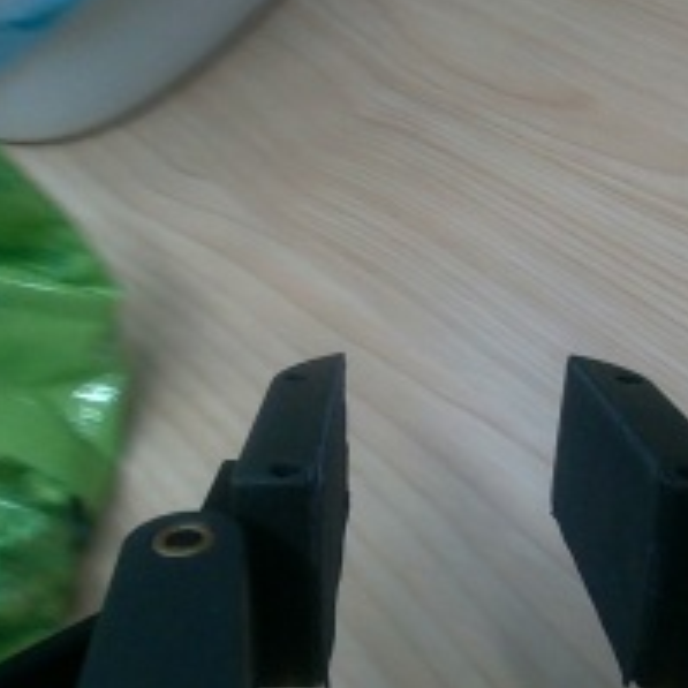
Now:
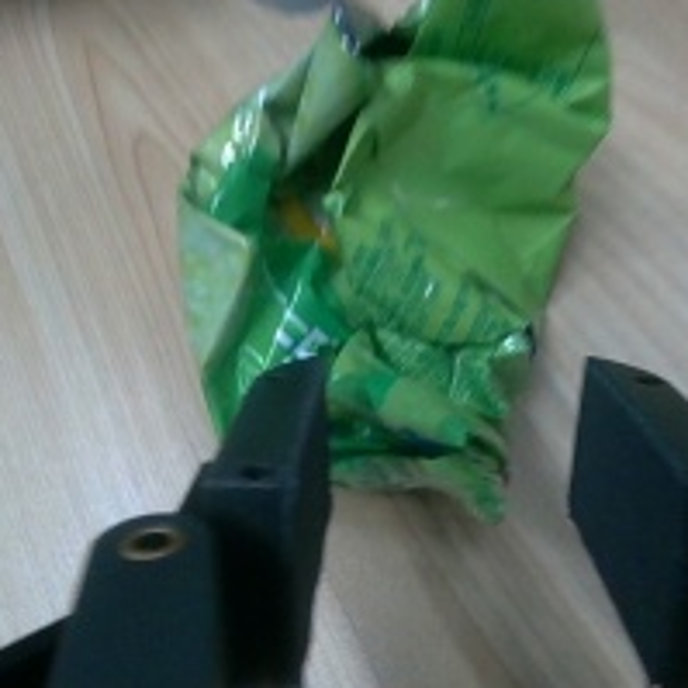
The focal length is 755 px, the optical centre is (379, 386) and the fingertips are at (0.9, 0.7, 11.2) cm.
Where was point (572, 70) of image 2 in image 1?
[59, 250]
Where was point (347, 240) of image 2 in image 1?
out of view
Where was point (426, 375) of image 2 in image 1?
out of view
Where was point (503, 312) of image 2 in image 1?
[39, 491]
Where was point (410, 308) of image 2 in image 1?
out of view
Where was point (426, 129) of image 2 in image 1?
out of view
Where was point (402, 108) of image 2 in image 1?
out of view
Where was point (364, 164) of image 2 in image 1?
out of view
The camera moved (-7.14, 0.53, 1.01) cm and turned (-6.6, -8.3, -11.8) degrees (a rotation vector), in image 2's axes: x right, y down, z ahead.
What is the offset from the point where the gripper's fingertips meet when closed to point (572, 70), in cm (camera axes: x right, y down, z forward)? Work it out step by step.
In image 1: (59, 250)
Lens distortion: small
With the camera's turn undone = (59, 250) rotated by (6.6, 8.3, 11.8) degrees = (215, 116)
Disparity in x = 215 - 572 = -357 px
Pixels from centre = 215 - 379 = -164 px
Depth = (focal length * move right - pixels from centre * move ahead) / disparity = (755 * (-7.14) - (-164) * 1.01) / (-357) = (-5390.7 - (-165.64)) / (-357) = -5225.06 / (-357) = 14.6 cm
Right of the camera = (x - centre x) * depth / focal length = (572 - 379) * 14.6 / 755 = 3.7 cm
Down from the camera = (y - centre y) * depth / focal length = (70 - 386) * 14.6 / 755 = -6.1 cm
Offset = (right, down, depth) - fingertips = (3.7, -6.1, 14.6) - (0.9, 0.7, 11.2) = (2.8, -6.8, 3.4) cm
Would closing now pinch that exact spot? no
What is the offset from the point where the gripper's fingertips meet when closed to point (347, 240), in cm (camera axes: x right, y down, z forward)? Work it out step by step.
In image 1: out of view, so can't triangulate
Estimated depth ~ 13.5 cm
Right of the camera = (x - centre x) * depth / focal length = (347 - 379) * 13.5 / 755 = -0.6 cm
Down from the camera = (y - centre y) * depth / focal length = (240 - 386) * 13.5 / 755 = -2.6 cm
Offset = (right, down, depth) - fingertips = (-0.6, -2.6, 13.5) - (0.9, 0.7, 11.2) = (-1.5, -3.3, 2.3) cm
Would closing now pinch that exact spot? no
